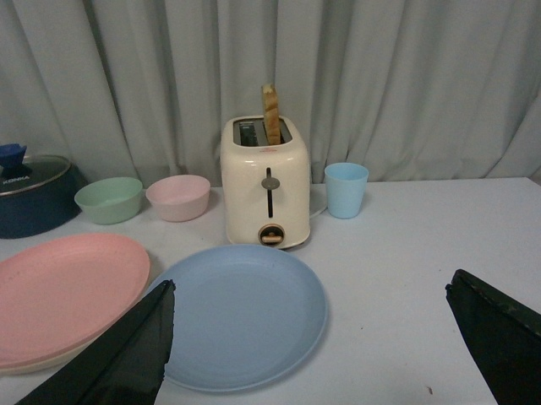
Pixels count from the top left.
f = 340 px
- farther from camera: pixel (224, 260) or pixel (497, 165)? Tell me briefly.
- Farther: pixel (497, 165)
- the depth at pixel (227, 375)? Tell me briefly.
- About 35.0 centimeters from the camera.
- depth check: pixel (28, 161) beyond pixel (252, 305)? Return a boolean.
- True
